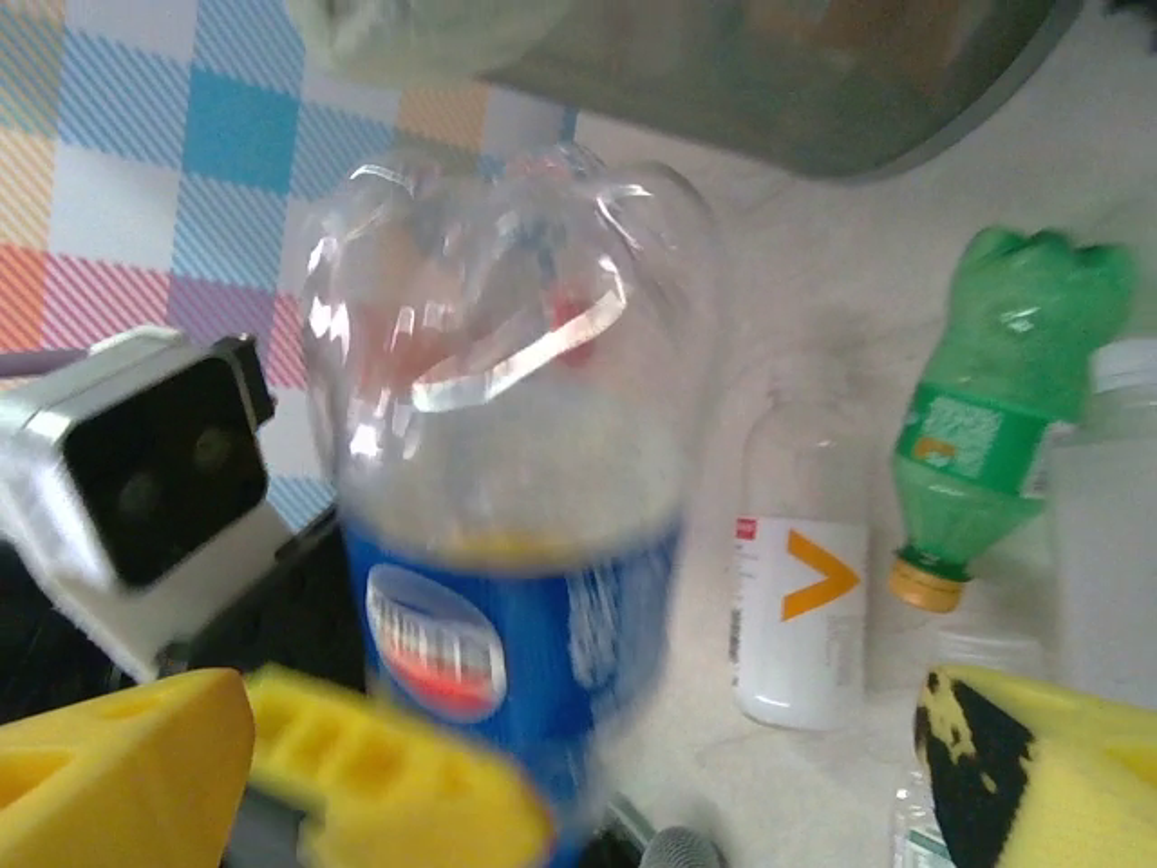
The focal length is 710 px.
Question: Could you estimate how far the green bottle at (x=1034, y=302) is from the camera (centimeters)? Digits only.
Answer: 26.4

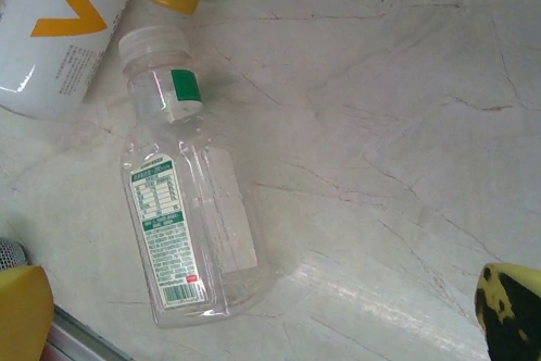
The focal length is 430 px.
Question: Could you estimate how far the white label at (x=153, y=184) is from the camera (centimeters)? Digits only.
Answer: 21.6

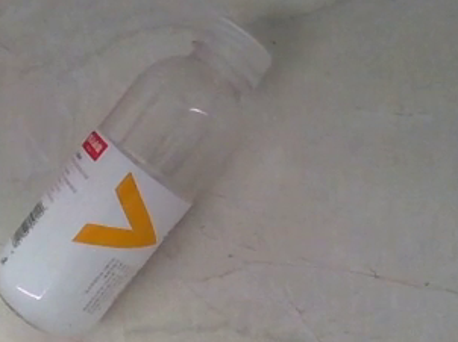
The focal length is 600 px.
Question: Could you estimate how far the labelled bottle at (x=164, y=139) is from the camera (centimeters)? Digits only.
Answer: 30.1

